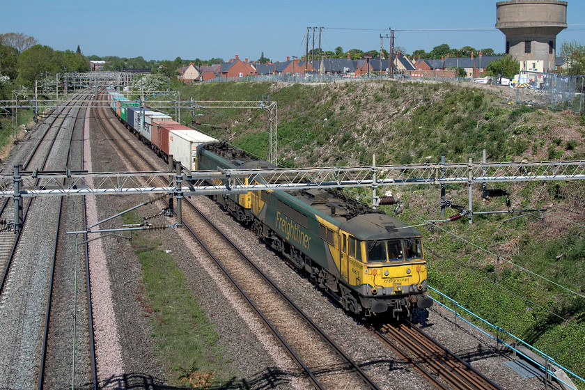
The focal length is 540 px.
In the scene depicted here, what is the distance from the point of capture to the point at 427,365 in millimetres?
14180

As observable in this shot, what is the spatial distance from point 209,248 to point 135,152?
1027 inches

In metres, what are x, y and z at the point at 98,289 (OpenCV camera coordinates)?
(-6.86, 3.34, 19.02)

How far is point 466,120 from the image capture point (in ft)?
104

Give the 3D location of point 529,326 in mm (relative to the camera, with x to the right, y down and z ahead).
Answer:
(7468, 4134, 16938)

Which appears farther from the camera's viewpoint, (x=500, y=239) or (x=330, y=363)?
(x=500, y=239)

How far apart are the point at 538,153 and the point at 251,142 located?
101 feet

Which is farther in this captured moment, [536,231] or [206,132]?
[206,132]

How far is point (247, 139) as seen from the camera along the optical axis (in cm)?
5325

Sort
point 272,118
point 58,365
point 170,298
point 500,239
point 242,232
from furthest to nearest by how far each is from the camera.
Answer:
point 272,118, point 242,232, point 500,239, point 170,298, point 58,365

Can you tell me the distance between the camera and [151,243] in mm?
24656

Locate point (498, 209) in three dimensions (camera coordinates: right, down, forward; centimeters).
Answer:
(905, 63, 2366)

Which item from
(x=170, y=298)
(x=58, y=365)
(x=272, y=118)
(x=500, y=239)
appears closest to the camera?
(x=58, y=365)

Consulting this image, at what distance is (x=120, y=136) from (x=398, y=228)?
47301mm

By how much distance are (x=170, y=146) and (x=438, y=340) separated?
2930 cm

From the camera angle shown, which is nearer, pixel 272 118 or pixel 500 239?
pixel 500 239

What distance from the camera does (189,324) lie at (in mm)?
16641

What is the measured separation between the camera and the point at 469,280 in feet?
66.1

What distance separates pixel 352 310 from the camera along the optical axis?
1648 centimetres

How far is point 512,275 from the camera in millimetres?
19469

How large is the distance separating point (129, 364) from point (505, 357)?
1021 centimetres

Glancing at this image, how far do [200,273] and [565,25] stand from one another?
4624 cm

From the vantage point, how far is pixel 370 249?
15422mm
